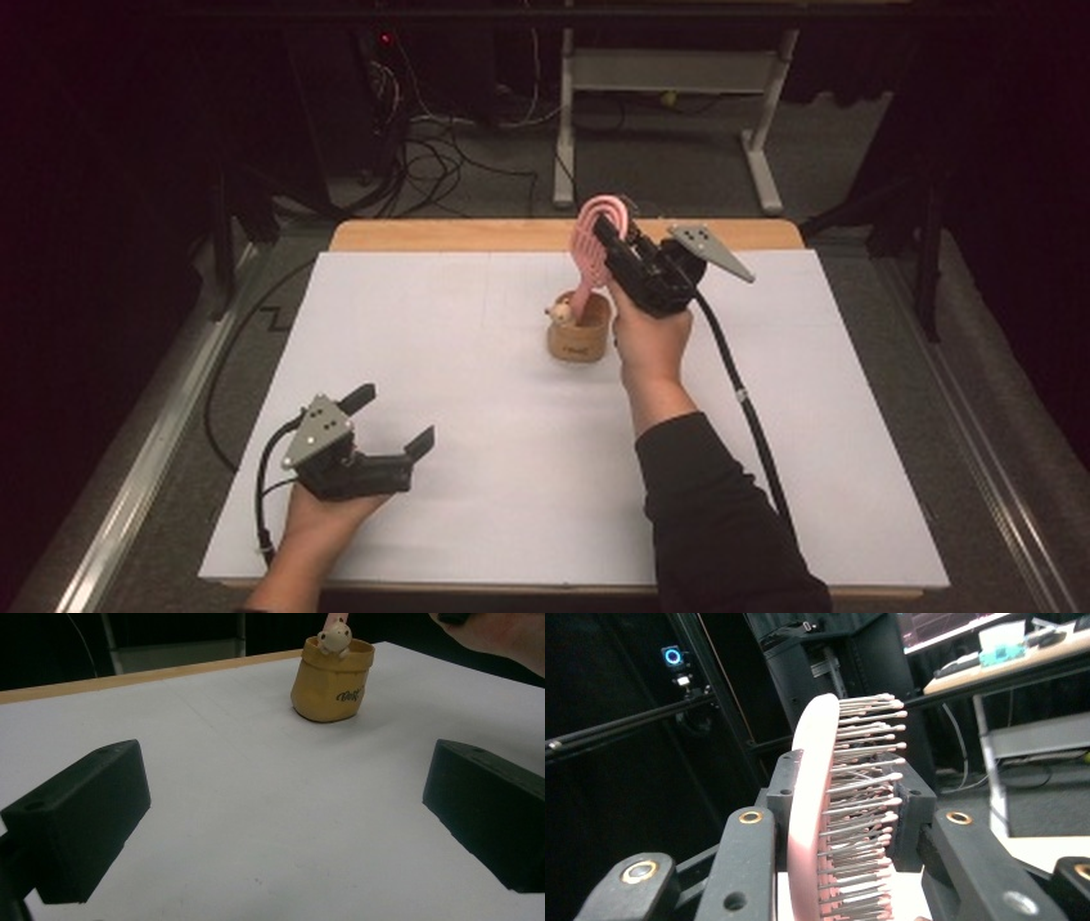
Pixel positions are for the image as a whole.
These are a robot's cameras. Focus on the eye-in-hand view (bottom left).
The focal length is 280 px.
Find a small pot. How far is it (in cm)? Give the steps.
Location: (332, 678)
Opposite edges: (298, 670), (363, 688)
Size in pixels = sqrt((363 - 298)**2 + (688 - 670)**2) = 67 px
Real size ~ 7.5 cm
Depth = focal length * real size / size in pixels = 280 * 7.5 / 67 = 31.3 cm
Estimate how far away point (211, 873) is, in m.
0.161
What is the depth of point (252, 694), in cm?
36.9
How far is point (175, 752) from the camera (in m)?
0.254
